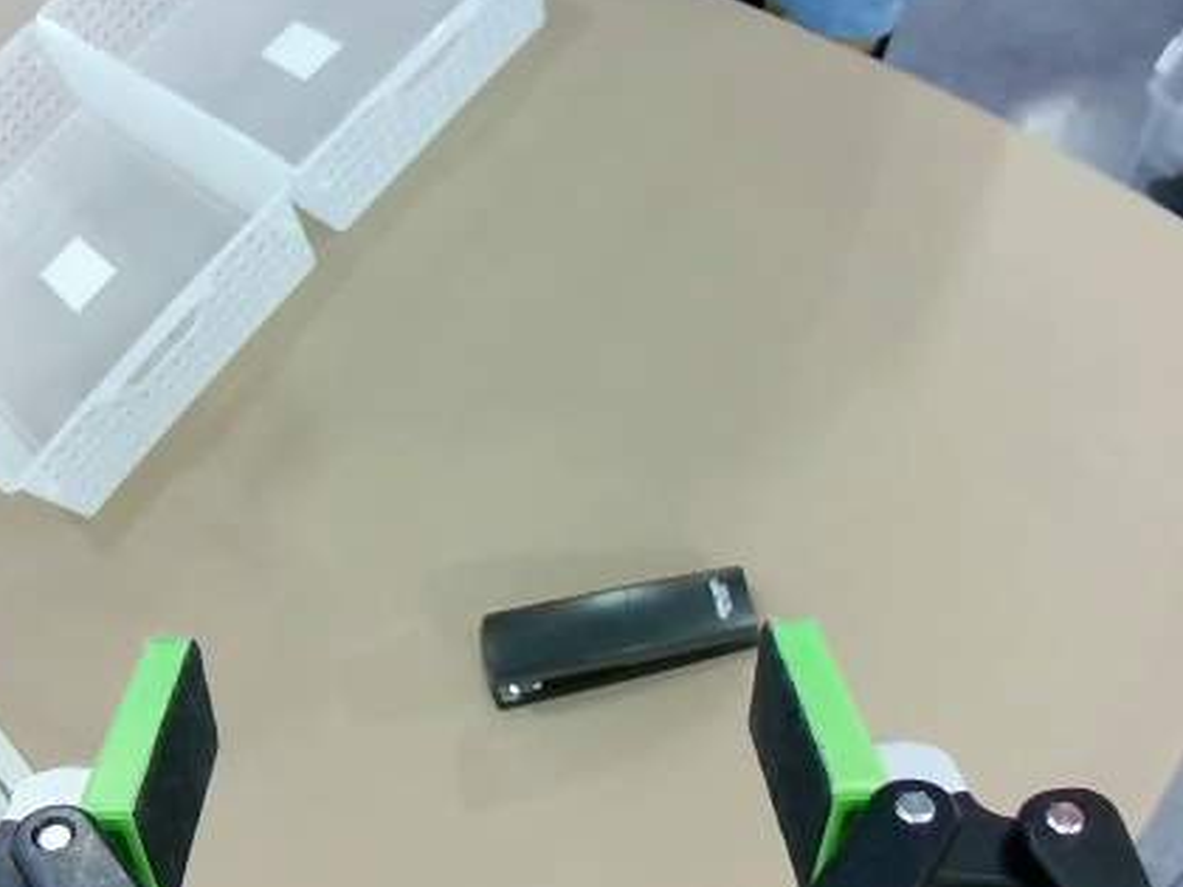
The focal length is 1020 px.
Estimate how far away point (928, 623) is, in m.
0.41
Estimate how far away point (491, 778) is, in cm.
42.5
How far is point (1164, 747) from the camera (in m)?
0.35
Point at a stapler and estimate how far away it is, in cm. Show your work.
Location: (623, 634)
Endpoints: (482, 666), (750, 599)
Size in pixels = sqrt((750 - 482)**2 + (666 - 599)**2) = 276 px
Physical size ~ 11.4 cm
Distance = focal length * physical size / size in pixels = 1020 * 11.4 / 276 = 42.1 cm
